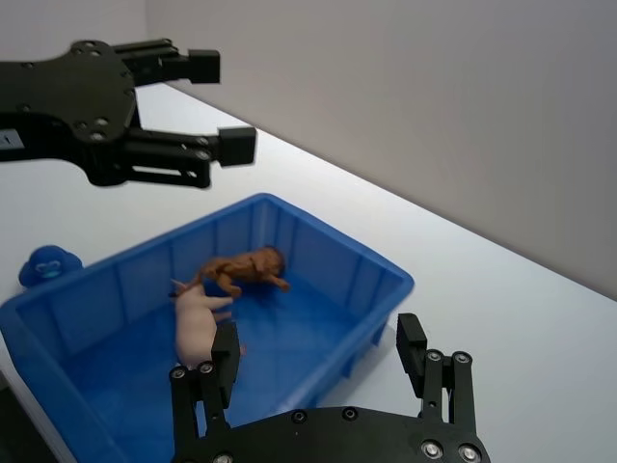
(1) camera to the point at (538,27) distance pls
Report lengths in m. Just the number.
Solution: 0.411
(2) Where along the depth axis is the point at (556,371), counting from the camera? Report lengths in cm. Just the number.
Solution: 35.2
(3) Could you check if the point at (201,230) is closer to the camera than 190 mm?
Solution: nope
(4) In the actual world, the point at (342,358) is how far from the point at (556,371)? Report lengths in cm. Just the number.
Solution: 24.0
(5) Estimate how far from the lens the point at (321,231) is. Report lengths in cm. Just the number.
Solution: 35.7
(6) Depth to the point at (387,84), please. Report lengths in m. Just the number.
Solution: 0.541
